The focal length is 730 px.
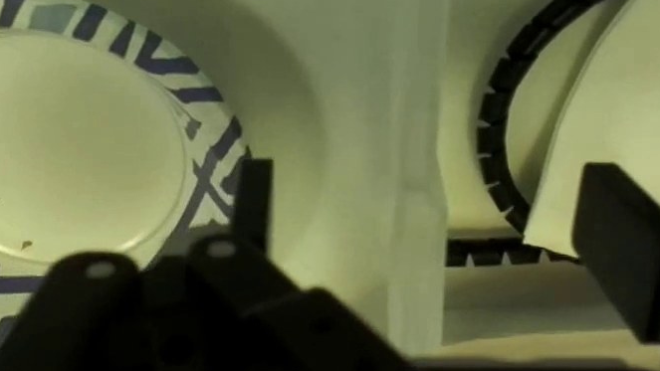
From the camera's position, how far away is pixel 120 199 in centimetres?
27.4

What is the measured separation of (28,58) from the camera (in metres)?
0.242

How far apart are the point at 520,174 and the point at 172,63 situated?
0.472 ft

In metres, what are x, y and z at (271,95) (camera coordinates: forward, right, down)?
(0.261, -0.021, -0.032)

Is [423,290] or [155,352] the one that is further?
[423,290]

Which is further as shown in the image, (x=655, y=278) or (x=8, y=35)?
(x=8, y=35)

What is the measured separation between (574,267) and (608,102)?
74mm

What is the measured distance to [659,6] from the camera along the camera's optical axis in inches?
9.87

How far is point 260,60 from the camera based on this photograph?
25.3 cm

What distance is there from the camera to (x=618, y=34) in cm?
25.5

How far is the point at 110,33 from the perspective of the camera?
0.676ft

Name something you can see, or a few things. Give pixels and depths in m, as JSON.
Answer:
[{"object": "patterned paper plate", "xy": [45, 148], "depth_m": 0.260}]

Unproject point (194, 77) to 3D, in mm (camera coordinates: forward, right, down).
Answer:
(216, -41, -33)

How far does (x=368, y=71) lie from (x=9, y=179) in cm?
13.9

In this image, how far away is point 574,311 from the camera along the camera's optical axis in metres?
0.319

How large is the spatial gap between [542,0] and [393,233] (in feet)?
0.352

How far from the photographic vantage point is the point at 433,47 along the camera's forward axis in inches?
10.13

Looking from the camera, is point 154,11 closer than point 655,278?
No
